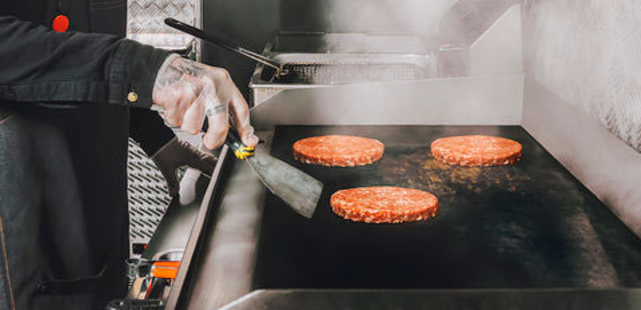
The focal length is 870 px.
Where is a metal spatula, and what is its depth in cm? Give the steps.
Pixel: (279, 177)
Edge pixels: (227, 138), (315, 205)
Size in pixels = sqrt((315 - 227)**2 + (205 - 138)**2) = 111 px
True size ~ 12.1 cm
Depth = focal length * true size / size in pixels = 870 * 12.1 / 111 = 94.8 cm
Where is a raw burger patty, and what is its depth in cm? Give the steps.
Pixel: (383, 205)
Edge pixels: (330, 203), (437, 206)
Size in pixels = sqrt((437 - 330)**2 + (206 - 203)**2) = 107 px
True size ~ 11.5 cm
Depth = focal length * true size / size in pixels = 870 * 11.5 / 107 = 93.5 cm
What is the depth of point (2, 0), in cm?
92.6
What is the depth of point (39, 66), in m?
0.877
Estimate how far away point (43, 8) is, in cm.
96.3
